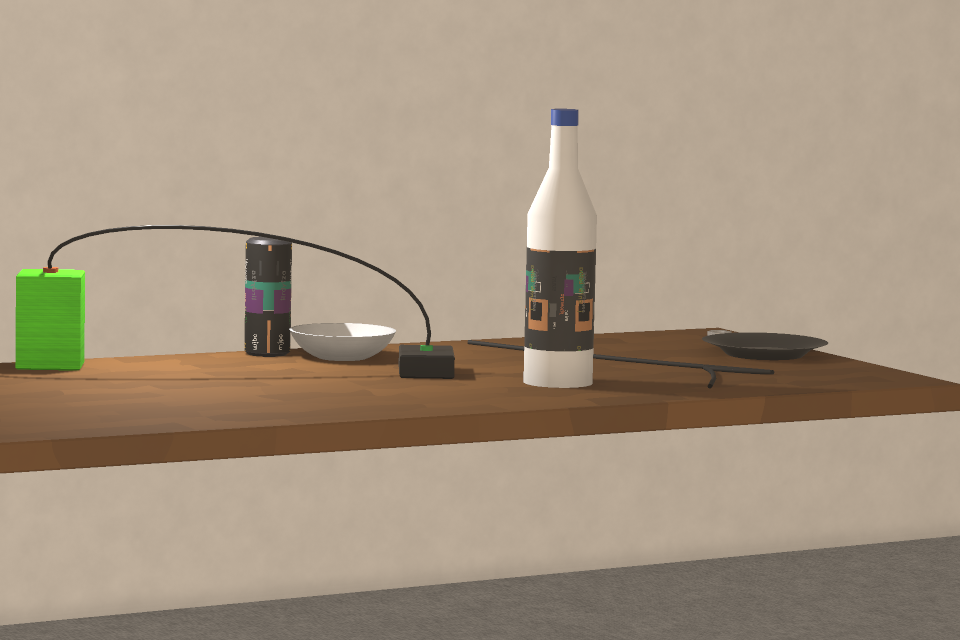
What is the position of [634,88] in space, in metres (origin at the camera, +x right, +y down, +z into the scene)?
(0.305, -0.457, 6.612)

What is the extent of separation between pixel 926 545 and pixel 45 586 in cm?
196.0

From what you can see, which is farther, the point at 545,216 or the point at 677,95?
the point at 677,95

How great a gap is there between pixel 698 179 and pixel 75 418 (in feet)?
11.39

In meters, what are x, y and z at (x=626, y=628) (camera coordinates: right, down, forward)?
(0.270, 0.569, 6.174)

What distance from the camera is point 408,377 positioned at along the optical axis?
369.6cm

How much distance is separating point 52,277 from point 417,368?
0.41 metres

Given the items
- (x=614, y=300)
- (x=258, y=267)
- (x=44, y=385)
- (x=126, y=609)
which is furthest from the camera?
(x=614, y=300)

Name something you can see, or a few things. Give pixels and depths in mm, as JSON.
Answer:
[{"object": "can", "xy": [268, 297], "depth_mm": 3826}]

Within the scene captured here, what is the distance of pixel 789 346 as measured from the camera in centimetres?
398.1

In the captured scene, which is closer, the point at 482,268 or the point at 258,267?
the point at 258,267

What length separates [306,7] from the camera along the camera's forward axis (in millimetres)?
6235

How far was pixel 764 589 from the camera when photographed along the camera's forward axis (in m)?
6.55

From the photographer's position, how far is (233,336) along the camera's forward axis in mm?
6244

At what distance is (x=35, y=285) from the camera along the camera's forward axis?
3683mm

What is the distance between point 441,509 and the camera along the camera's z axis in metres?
6.51

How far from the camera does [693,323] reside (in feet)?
22.14

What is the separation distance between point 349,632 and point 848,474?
1371mm
